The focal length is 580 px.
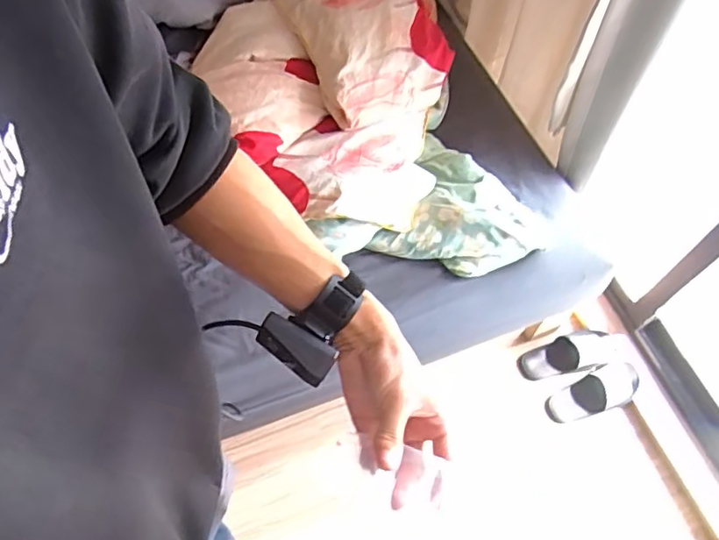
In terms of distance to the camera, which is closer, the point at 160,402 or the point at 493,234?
the point at 160,402

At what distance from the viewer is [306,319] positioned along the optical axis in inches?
19.64

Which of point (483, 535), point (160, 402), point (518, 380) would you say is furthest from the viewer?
point (518, 380)

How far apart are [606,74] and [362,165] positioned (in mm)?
531

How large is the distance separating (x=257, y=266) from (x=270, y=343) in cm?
6.7

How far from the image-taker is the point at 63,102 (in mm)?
266

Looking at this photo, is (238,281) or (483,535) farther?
(483,535)

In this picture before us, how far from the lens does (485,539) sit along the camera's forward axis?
143.8 cm

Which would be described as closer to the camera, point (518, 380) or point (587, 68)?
point (587, 68)

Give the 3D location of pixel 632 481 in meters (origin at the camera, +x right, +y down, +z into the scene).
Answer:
(0.697, 0.540, 1.472)

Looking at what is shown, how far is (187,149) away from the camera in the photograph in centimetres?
42.8

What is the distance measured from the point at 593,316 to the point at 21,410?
5.074 feet

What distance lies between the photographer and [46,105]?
259 millimetres

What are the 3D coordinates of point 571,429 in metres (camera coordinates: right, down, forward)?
(0.563, 0.425, 1.532)

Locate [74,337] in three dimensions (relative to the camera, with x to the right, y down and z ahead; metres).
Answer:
(-0.150, 0.036, 0.304)

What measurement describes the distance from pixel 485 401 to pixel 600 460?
0.32 meters

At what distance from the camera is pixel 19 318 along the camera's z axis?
0.26 m

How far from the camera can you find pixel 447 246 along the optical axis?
123.0 centimetres

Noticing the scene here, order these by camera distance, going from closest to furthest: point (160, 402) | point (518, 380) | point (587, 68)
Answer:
point (160, 402) → point (587, 68) → point (518, 380)

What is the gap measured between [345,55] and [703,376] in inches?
47.42

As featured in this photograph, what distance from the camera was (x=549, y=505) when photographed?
146.5 cm

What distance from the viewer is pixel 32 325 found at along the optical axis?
0.876ft

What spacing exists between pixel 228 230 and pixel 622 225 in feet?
4.12
